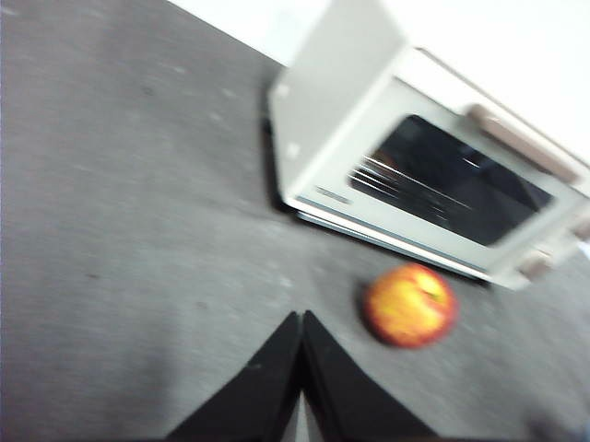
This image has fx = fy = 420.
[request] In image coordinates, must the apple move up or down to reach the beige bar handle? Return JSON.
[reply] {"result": "up"}
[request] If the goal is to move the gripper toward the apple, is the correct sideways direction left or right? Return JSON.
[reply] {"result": "right"}
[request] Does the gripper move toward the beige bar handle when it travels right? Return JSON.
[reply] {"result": true}
